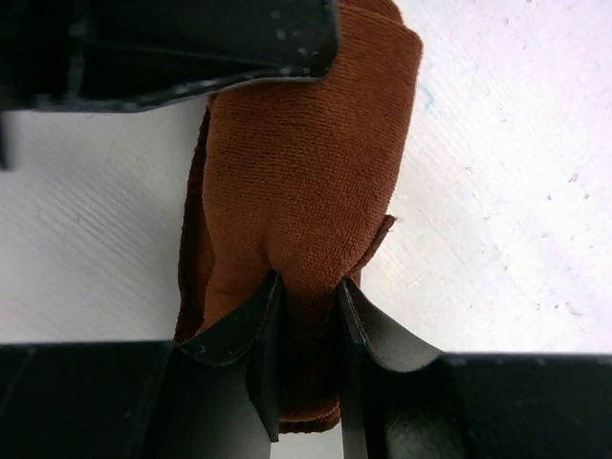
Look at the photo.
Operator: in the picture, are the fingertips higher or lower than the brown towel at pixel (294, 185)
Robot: The fingertips are lower in the picture.
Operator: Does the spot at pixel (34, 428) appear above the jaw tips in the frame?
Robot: No.
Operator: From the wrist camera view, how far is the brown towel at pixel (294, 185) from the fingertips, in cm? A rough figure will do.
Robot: Close to 4 centimeters.
